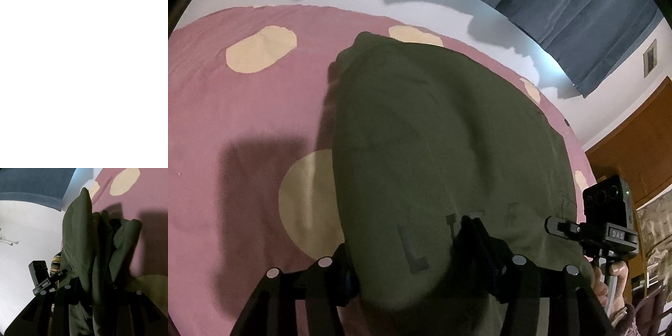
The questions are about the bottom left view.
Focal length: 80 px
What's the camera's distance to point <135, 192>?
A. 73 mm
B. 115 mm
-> A
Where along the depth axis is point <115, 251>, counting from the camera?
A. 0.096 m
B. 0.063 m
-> A
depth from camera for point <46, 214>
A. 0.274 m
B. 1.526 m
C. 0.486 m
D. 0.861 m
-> D
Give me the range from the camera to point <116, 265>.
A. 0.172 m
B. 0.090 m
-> B
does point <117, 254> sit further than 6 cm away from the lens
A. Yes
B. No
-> A
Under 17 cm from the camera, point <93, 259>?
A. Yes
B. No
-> A
